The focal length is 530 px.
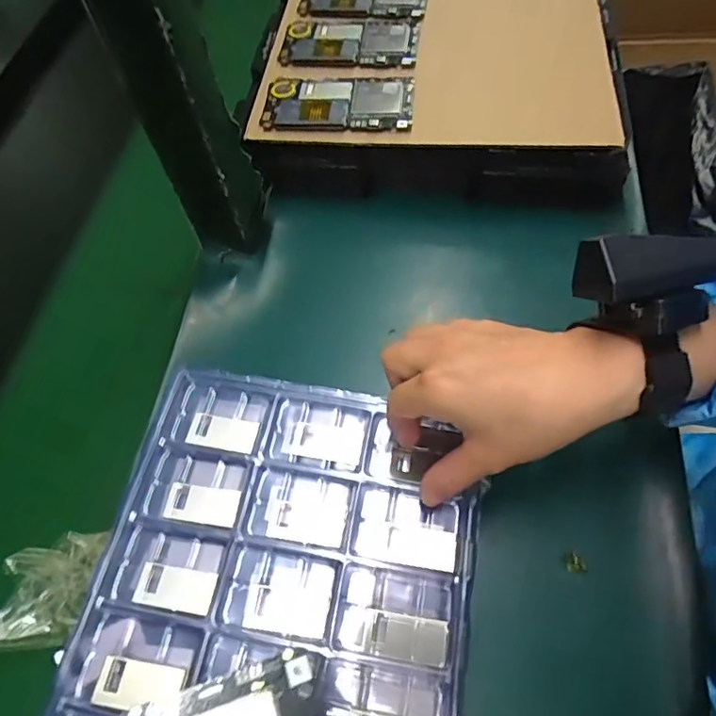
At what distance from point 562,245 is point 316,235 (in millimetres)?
210

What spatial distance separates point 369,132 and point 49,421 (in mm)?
518

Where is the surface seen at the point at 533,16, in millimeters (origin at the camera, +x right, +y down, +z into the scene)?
(315, -612, 957)

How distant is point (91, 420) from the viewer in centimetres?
66.9

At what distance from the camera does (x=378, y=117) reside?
0.432 m

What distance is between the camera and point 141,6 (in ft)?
0.892

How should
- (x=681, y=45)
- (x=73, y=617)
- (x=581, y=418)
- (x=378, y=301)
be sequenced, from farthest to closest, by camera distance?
(x=681, y=45)
(x=378, y=301)
(x=73, y=617)
(x=581, y=418)

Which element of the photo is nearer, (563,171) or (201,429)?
(201,429)

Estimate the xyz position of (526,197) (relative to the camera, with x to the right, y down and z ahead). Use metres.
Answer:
(0.143, -0.136, 0.453)

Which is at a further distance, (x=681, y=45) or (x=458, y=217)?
(x=681, y=45)

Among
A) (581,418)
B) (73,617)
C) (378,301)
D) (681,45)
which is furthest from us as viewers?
(681,45)

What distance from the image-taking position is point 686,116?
84.4 cm

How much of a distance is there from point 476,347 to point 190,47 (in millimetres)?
237

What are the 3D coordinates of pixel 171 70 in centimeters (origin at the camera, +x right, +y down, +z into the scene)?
(-10.5, -16.2, 30.1)

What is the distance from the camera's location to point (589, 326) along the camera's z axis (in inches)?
10.93

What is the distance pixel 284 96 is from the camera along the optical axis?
1.483 ft

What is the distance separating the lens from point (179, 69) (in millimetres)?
300

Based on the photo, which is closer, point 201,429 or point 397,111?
point 201,429

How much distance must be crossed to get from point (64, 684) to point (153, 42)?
1.144 ft

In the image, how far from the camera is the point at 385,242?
0.456m

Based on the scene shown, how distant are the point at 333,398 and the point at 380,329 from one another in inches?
3.70

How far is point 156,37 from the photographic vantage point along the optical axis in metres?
0.285

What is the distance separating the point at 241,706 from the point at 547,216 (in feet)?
1.368
